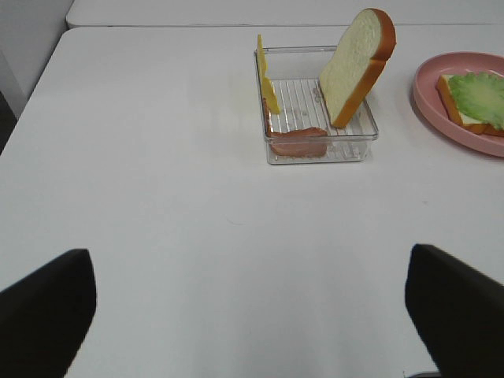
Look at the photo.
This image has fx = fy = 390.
Input: Using pixel coordinates with the origin at the top-left corner, does the yellow cheese slice near (266, 87) have a smaller x value than the bread slice near (366, 45)?
Output: Yes
Input: From the camera's view, is the claim 'the bread slice near (366, 45) is not left of the yellow cheese slice near (266, 87)' mistaken?
Output: No
